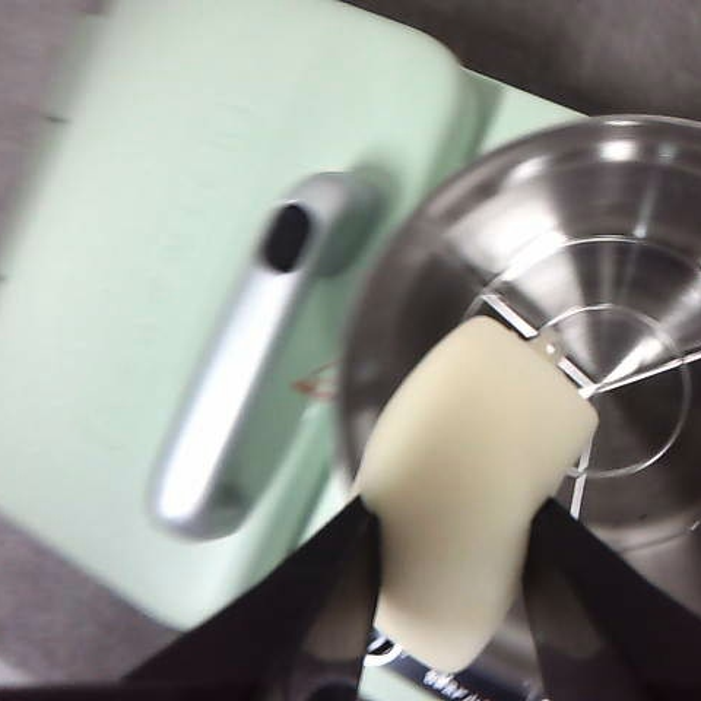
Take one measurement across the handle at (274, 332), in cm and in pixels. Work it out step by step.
True size ≈ 13.9 cm
Edge pixels: (185, 535), (344, 174)
Size in pixels = sqrt((344 - 185)^2 + (535 - 174)^2) = 394 px
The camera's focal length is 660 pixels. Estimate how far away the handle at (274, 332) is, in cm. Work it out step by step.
Depth = focal length * true size / size in pixels = 660 * 13.9 / 394 = 23.3 cm
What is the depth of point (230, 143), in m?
0.256
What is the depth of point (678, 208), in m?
0.197
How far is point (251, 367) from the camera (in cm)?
22.0
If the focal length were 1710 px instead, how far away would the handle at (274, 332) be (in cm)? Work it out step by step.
Depth = focal length * true size / size in pixels = 1710 * 13.9 / 394 = 60.3 cm
